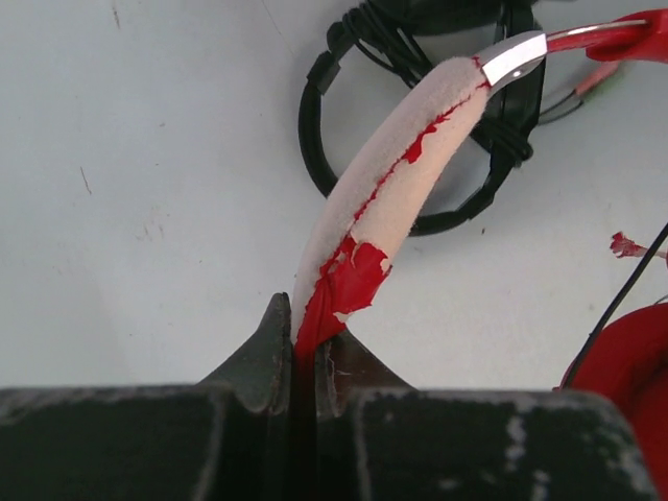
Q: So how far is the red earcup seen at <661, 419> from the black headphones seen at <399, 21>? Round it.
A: 11 in.
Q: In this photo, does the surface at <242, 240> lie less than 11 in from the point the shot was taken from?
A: No.
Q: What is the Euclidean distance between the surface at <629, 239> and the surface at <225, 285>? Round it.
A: 12 in.
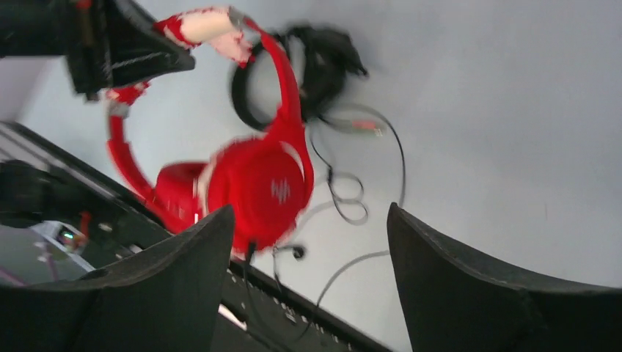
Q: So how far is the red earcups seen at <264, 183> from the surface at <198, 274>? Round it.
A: 4 in.
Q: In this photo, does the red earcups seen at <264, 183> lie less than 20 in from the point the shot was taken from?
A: Yes.
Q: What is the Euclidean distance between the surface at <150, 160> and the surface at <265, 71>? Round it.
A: 10 in.
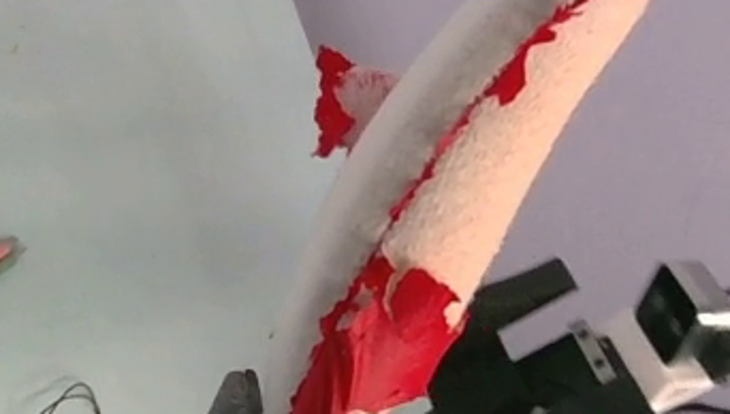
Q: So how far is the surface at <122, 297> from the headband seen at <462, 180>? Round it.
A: 24 in.
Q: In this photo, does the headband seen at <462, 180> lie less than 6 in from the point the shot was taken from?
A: Yes.
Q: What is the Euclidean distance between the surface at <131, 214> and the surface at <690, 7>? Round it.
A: 20 in.
